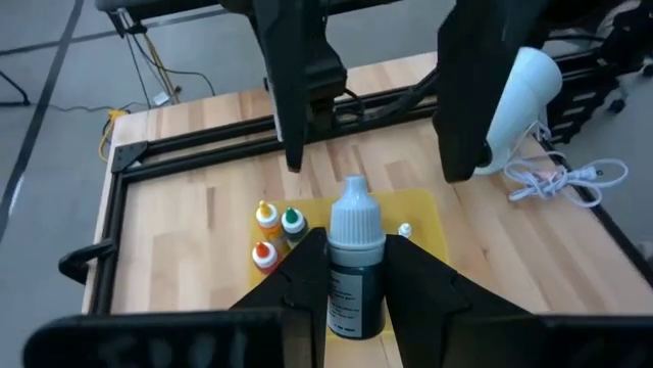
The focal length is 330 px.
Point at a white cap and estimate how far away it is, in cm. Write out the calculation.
Location: (357, 234)
Endpoints: (357, 175), (357, 249)
Span in pixels = 249 - 175 = 74 px
True span ≈ 2.2 cm
Distance from the camera = focal length * true span / span in pixels = 330 * 2.2 / 74 = 9.8 cm
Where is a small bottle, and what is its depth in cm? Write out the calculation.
Location: (293, 220)
Endpoints: (283, 230), (306, 222)
Span in pixels = sqrt((306 - 283)^2 + (230 - 222)^2) = 24 px
True span ≈ 3.1 cm
Distance from the camera = focal length * true span / span in pixels = 330 * 3.1 / 24 = 42.6 cm
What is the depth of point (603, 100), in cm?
68.2
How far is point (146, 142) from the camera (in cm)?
60.9
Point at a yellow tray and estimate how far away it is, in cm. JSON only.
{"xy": [409, 208], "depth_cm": 51.3}
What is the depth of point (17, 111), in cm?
200.9
